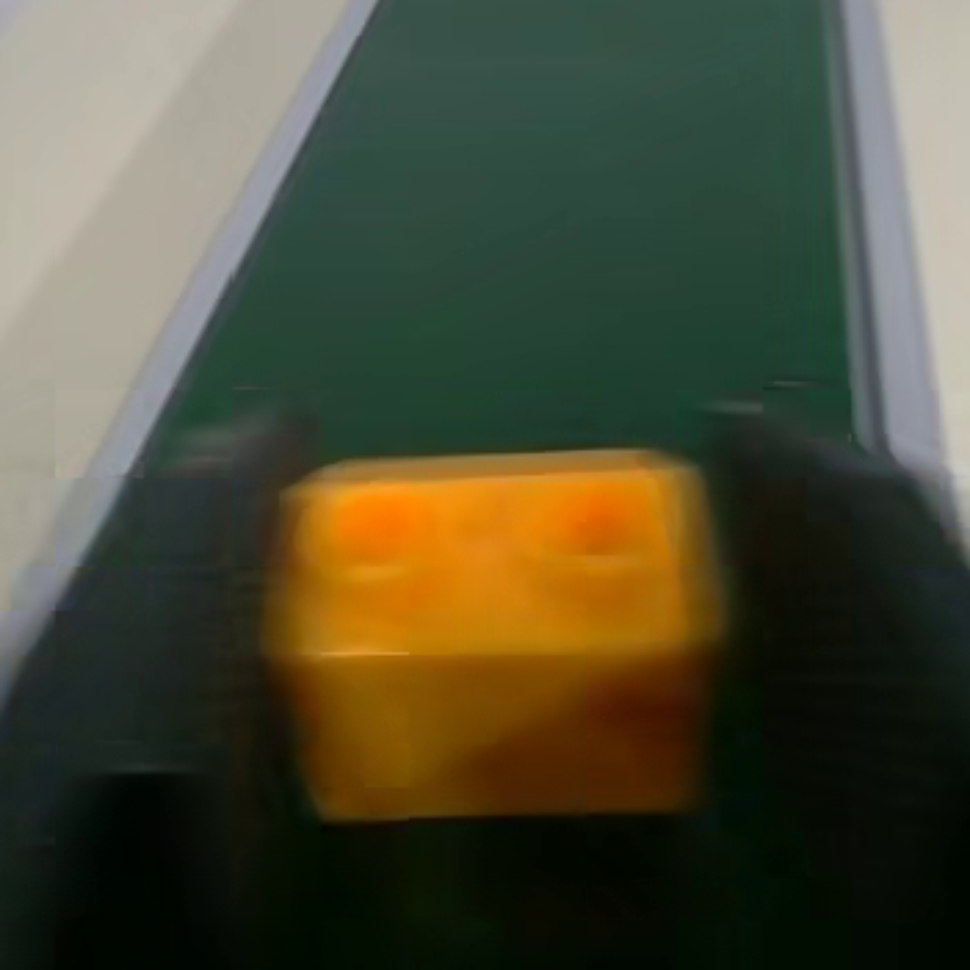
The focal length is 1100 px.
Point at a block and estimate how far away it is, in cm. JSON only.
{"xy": [487, 634], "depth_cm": 8.5}
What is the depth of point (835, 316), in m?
0.125
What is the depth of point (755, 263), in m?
0.133
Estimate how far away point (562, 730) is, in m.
0.088
